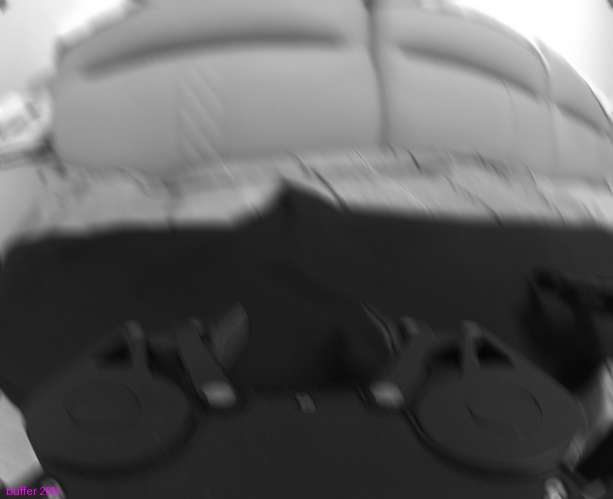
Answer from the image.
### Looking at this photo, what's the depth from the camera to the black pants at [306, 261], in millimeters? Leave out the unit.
239

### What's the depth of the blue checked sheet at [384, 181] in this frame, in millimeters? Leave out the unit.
451

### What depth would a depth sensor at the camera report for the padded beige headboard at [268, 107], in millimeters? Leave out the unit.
456

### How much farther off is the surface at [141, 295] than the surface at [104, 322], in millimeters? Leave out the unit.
28

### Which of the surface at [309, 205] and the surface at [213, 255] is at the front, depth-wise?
surface at [213, 255]

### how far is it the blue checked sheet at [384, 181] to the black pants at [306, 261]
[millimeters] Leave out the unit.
271

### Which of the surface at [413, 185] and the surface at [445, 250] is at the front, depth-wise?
surface at [445, 250]

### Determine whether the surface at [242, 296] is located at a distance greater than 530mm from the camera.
nope

